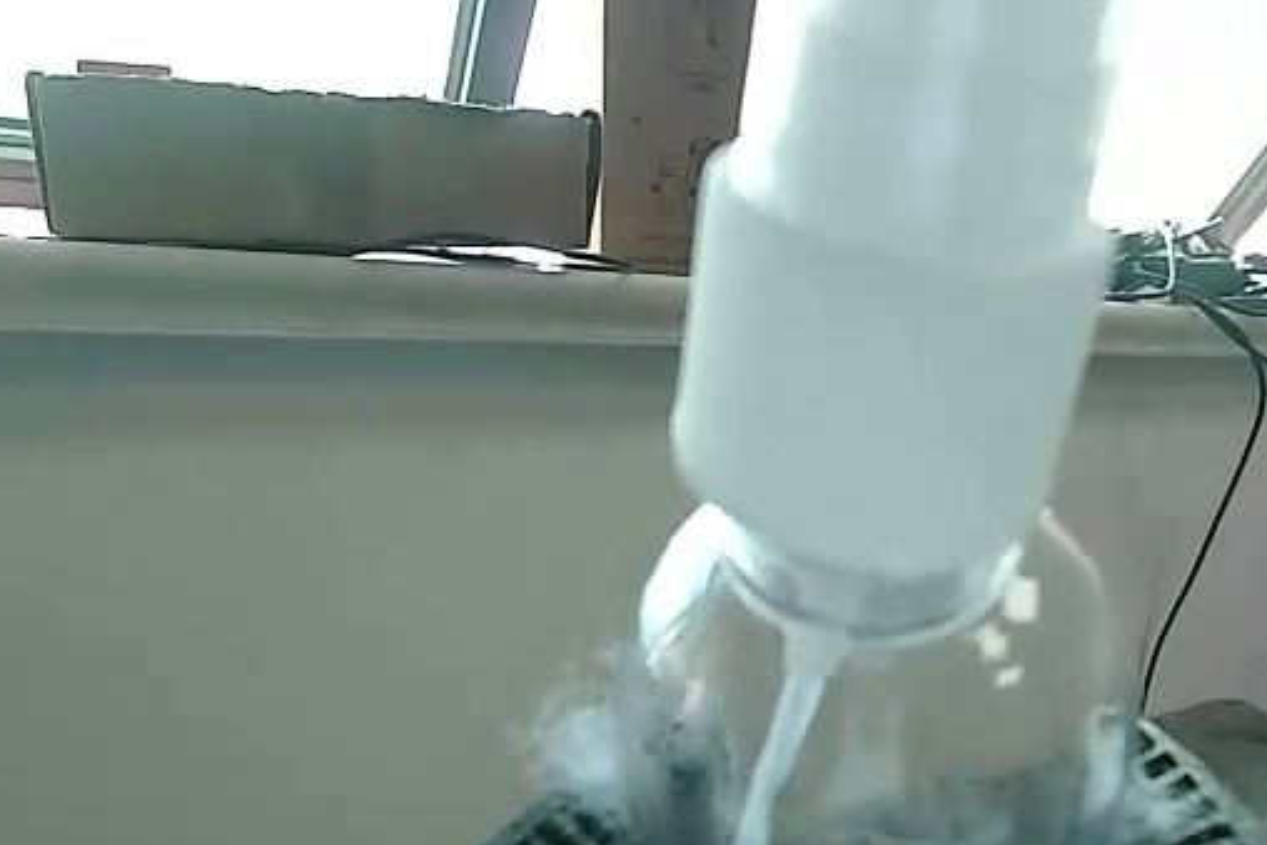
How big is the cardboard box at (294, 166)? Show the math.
Real size ≈ 20.0 cm
Edge pixels: (39, 154), (597, 182)
Apparent size = sqrt((597 - 39)^2 + (182 - 154)^2) = 559 px
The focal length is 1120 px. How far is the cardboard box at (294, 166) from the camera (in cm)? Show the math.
Depth = focal length * real size / apparent size = 1120 * 20.0 / 559 = 40.1 cm
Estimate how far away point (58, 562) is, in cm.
39.7
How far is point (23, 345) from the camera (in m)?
0.377
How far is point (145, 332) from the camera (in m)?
0.397
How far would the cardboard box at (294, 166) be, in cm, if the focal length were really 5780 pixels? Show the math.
Depth = focal length * real size / apparent size = 5780 * 20.0 / 559 = 206.8 cm
